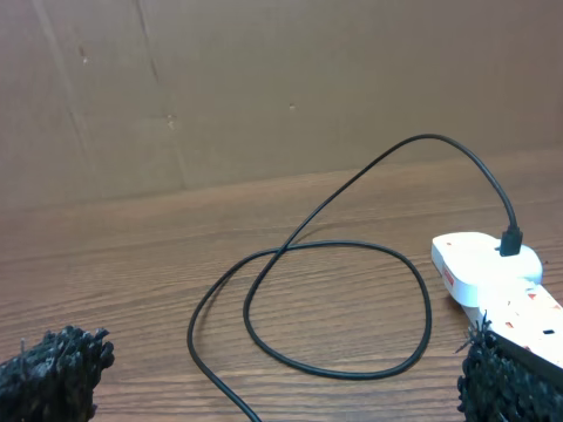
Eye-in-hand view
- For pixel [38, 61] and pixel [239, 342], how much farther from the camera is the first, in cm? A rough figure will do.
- 22 cm
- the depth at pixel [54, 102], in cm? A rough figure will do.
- 59 cm
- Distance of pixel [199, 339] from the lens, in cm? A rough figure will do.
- 35 cm
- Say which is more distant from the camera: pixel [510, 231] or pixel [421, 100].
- pixel [421, 100]
